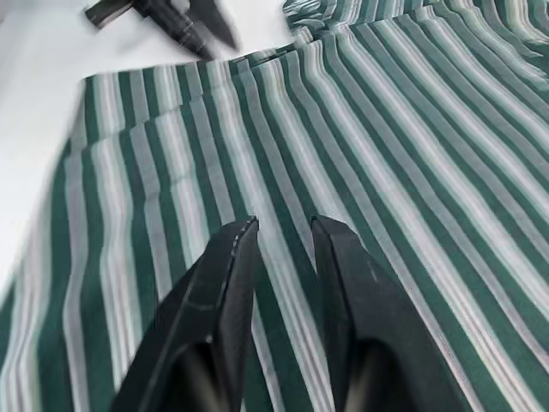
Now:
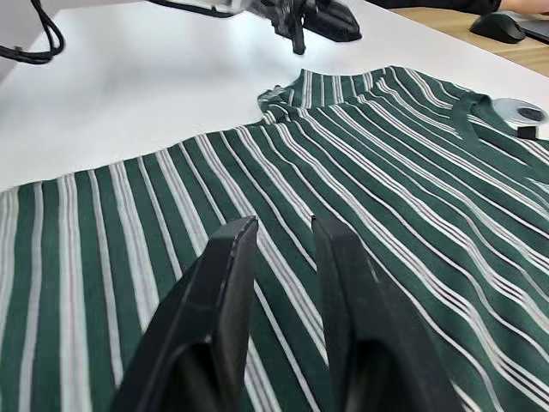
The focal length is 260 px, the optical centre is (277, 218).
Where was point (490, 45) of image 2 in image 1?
out of view
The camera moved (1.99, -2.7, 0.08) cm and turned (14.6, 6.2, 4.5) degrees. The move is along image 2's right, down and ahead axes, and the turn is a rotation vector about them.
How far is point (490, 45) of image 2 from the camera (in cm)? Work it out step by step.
Match in image 1: out of view, so can't triangulate
Depth ~ 44.8 cm
